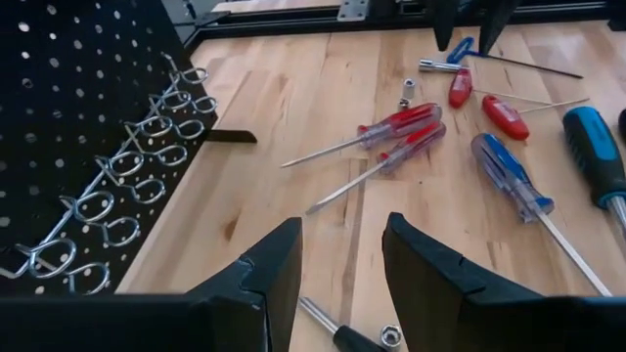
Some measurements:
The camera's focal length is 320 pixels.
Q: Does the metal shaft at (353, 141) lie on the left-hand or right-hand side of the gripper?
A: right
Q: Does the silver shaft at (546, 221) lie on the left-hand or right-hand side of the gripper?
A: right
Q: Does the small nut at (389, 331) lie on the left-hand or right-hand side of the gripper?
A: right
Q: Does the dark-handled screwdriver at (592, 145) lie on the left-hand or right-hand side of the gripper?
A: right
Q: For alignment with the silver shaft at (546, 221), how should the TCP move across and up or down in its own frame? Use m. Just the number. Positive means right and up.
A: [0.194, -0.075]
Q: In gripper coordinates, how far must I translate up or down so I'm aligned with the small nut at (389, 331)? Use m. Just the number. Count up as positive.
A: -0.134
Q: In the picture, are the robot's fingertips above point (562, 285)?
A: yes
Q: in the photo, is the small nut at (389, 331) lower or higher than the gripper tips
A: lower
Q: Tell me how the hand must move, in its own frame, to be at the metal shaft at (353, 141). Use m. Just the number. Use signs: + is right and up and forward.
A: [0.035, -0.033, 0.281]
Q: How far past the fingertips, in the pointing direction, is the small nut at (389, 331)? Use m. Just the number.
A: 0.088
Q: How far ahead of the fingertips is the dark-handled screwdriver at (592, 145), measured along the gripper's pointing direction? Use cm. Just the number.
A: 20.4
